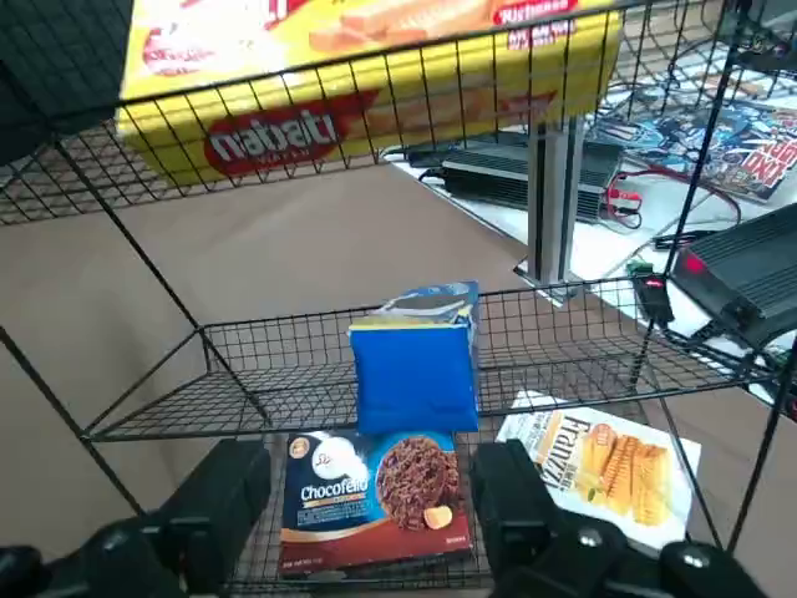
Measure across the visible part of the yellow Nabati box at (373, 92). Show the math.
True span ≈ 19.3 cm
Endpoints: (122, 92), (603, 92)
Span in the image = 603 - 122 = 481 px
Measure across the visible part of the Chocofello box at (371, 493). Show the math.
True span ≈ 15.1 cm
Endpoints: (284, 505), (458, 483)
Span in the image = √((458 - 284)² + (505 - 483)²) = 175 px
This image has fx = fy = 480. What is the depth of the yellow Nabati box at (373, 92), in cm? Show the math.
Distance = focal length · true span / span in the image = 480 · 19.3 / 481 = 19.3 cm
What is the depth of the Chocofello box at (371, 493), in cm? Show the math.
Distance = focal length · true span / span in the image = 480 · 15.1 / 175 = 41.4 cm
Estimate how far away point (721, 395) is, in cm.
47.5
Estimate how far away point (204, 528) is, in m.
0.10
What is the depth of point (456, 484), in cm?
40.2
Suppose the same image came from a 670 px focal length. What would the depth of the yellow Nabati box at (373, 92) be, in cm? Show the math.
Distance = focal length · true span / span in the image = 670 · 19.3 / 481 = 26.9 cm
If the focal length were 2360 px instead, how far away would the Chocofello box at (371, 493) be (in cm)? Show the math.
Distance = focal length · true span / span in the image = 2360 · 15.1 / 175 = 203.6 cm
